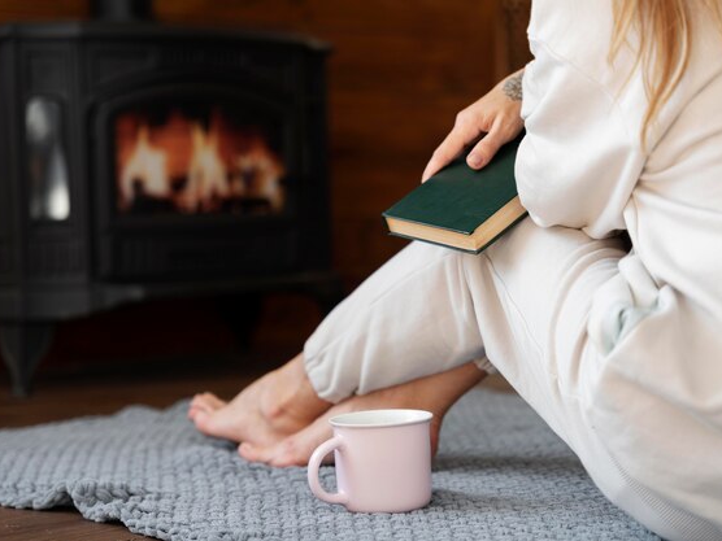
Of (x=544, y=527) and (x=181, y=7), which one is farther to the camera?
(x=181, y=7)

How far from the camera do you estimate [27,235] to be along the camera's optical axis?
2.44 m

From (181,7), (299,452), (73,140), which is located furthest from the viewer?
(181,7)

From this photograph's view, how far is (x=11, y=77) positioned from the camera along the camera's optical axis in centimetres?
243

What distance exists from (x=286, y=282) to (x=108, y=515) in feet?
4.51

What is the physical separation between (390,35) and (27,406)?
1592 millimetres

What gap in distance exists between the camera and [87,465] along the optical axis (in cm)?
162

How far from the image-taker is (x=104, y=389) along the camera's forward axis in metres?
2.50

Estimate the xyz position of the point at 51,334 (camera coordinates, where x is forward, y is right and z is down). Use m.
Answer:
(2.47, -0.65, 0.13)

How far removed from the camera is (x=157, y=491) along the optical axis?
55.0 inches

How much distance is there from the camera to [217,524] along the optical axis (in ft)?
4.01

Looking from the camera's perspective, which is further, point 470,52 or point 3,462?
point 470,52

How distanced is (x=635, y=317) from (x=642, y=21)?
9.3 inches

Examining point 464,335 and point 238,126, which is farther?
point 238,126

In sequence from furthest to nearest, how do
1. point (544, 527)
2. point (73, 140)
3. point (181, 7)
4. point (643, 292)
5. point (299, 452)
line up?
1. point (181, 7)
2. point (73, 140)
3. point (299, 452)
4. point (544, 527)
5. point (643, 292)

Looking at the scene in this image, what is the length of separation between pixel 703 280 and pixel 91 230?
1741 mm

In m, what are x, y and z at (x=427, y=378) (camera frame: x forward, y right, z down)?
(1.42, 0.08, 0.13)

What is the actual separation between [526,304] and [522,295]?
1 cm

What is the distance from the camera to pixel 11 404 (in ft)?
7.65

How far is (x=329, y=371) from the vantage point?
1436mm

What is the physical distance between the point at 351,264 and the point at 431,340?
1994mm

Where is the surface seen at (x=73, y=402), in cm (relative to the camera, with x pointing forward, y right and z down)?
(234, -57, 26)

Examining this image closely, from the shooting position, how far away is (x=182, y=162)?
2.56 meters
